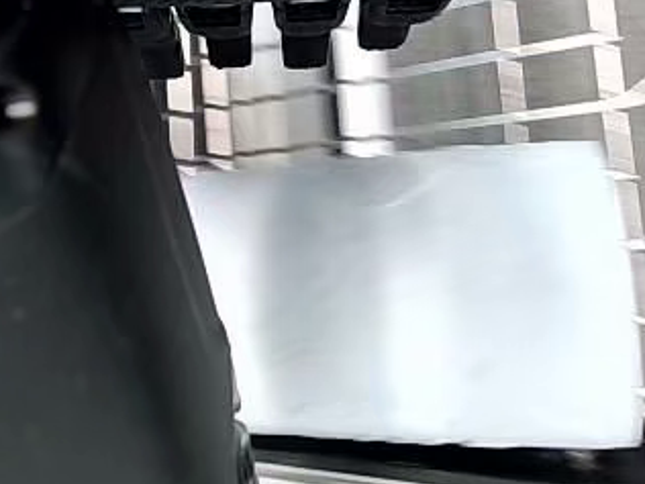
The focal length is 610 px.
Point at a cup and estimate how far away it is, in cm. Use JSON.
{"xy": [423, 295], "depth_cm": 15.2}
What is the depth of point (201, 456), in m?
0.073
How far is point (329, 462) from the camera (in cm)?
15.7
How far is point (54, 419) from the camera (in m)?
0.059
